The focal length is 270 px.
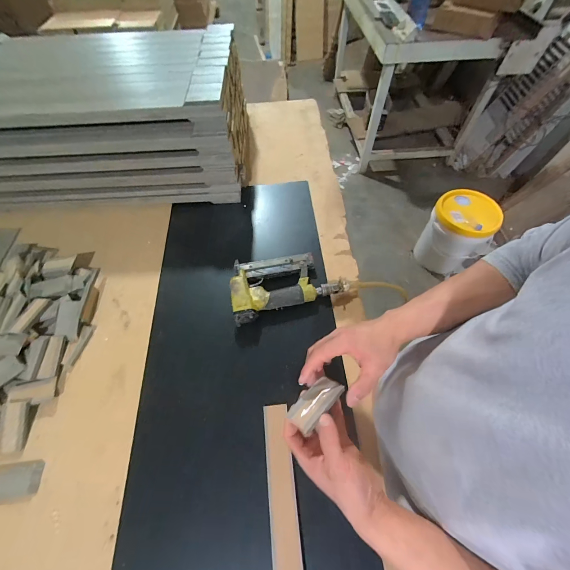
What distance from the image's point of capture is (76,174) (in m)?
0.648

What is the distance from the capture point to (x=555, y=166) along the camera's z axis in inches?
60.09

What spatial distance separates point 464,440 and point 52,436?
0.622 m

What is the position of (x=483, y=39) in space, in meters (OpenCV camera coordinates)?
(1.069, -1.320, 1.481)

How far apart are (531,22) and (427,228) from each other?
1.267m

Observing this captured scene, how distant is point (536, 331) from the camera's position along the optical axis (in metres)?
0.218

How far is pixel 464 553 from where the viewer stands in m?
0.285

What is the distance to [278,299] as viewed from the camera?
55.5cm

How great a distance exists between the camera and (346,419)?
40.0 cm

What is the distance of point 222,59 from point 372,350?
72.6 cm

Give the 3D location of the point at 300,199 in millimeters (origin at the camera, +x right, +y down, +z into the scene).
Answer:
(40, -224, 718)

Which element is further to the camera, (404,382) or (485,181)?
(485,181)

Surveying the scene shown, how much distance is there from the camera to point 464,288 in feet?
1.253

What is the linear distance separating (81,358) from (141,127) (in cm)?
48.9

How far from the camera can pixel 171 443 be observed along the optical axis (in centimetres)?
51.5

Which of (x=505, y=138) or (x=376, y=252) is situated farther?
(x=505, y=138)

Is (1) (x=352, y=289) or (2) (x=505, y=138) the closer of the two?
(1) (x=352, y=289)

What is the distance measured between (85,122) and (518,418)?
0.837 metres

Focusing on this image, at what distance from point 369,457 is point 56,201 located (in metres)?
0.914

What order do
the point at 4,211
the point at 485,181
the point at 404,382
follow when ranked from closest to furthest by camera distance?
1. the point at 404,382
2. the point at 4,211
3. the point at 485,181

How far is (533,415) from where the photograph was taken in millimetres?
205

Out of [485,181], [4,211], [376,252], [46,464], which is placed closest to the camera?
[46,464]

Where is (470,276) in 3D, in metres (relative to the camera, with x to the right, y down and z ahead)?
(0.262, -0.013, 0.389)
